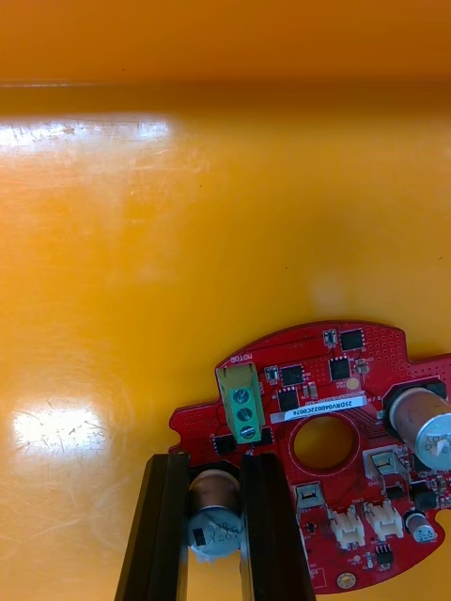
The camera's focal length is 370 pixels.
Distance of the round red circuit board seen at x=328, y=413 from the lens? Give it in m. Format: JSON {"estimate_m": 0.111}
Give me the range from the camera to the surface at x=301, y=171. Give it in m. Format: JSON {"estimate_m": 0.091}
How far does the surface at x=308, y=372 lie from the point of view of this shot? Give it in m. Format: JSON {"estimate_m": 0.108}
